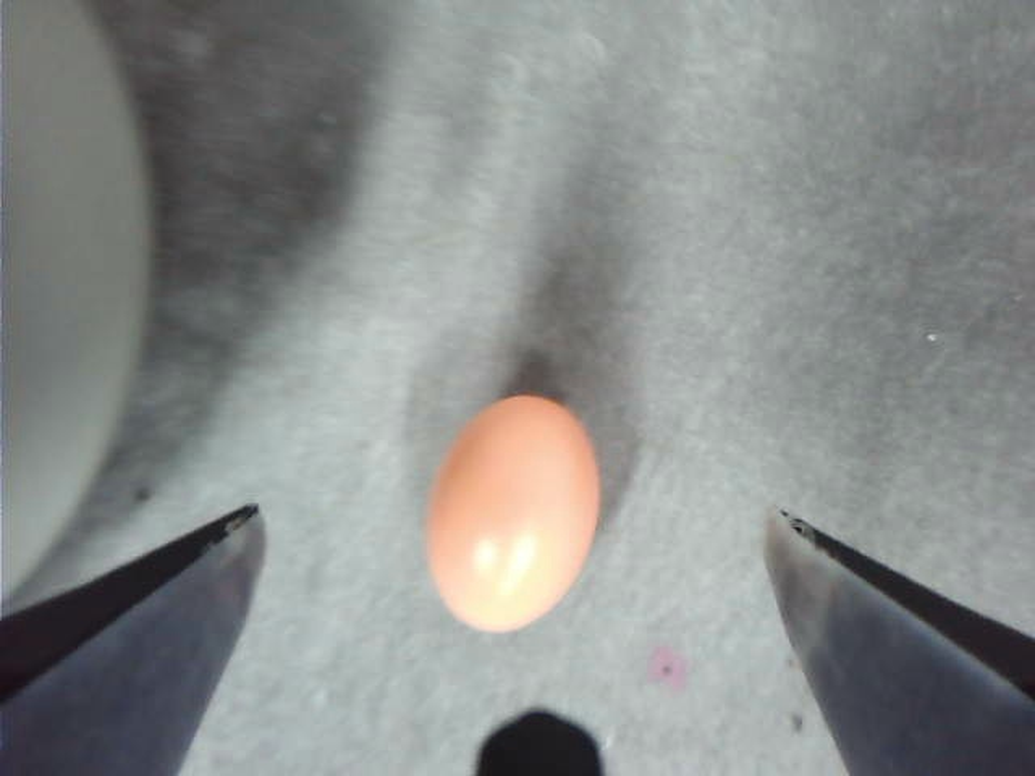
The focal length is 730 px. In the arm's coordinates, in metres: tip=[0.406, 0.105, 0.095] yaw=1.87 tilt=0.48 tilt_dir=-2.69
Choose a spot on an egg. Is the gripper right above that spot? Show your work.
Egg: at (515, 493)
Where the gripper would land: (541, 512)
Gap right in the image: about -0.006 m
Gap up in the image: about 0.004 m
Image right, in the arm's axes = (cos(yaw), sin(yaw)) = (cos(1.87), sin(1.87)) = (-0.295, 0.956)
Image up, in the arm's axes = (-sin(yaw), cos(yaw)) = (-0.956, -0.295)
Move = gap right * image right + gap up * image up = -0.006 * (-0.295, 0.956) + 0.004 * (-0.956, -0.295) = (-0.002, -0.007) m
New position = tip + move = (0.406, 0.105) + (-0.002, -0.007) = (0.404, 0.098) m
Length of the move = sqrt((-0.002)^2 + (-0.007)^2) = 0.007 m
Lined up (within 0.02 m)? 0.007 < 0.02, so yes
